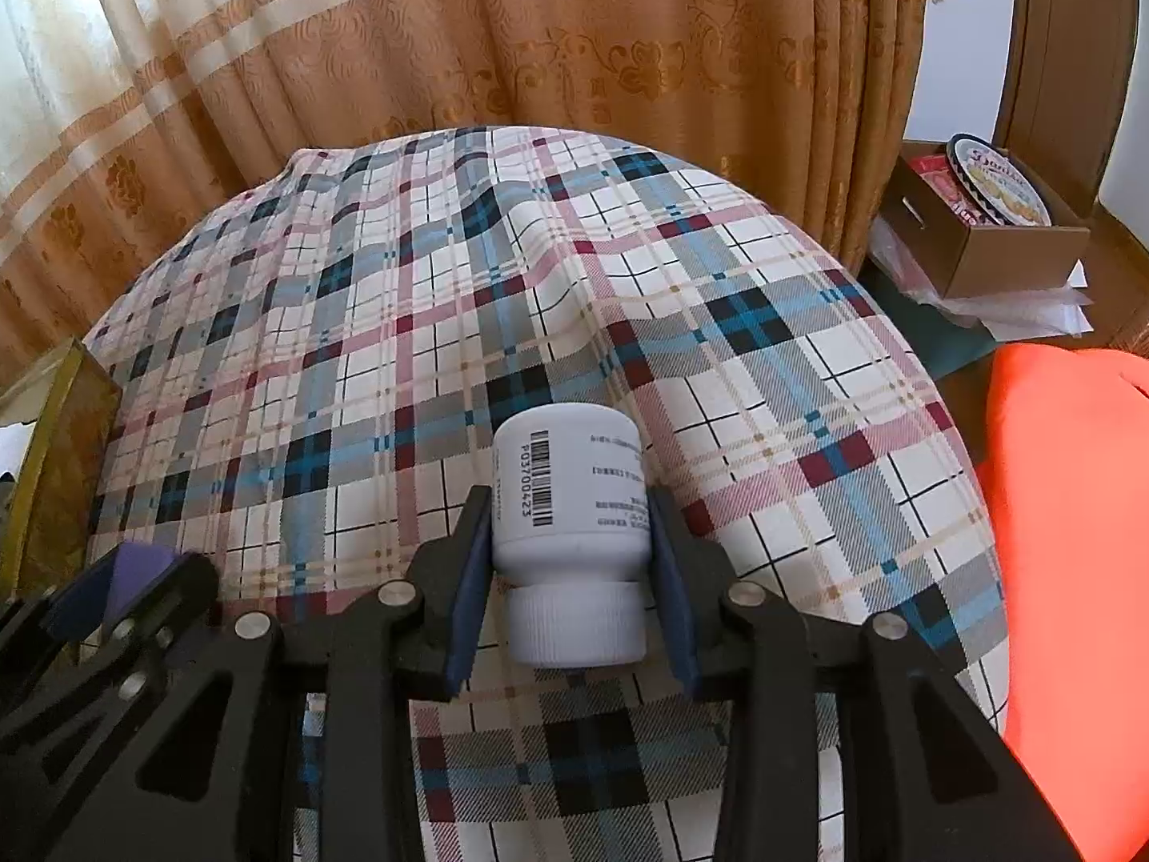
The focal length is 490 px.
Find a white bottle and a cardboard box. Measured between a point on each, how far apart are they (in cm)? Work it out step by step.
White bottle: at (571, 520), depth: about 9.2 cm
Cardboard box: at (967, 260), depth: about 52.3 cm
Offset in the image plane: about 61.1 cm
Depth offset = 52.3 - 9.2 = 43.1 cm
Total distance = sqrt(offset in the image plane^2 + depth offset^2) = sqrt(61.1^2 + 43.1^2) = 74.8 cm
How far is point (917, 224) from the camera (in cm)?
61.7
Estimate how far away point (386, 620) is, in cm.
6.9
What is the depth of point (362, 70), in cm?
39.2
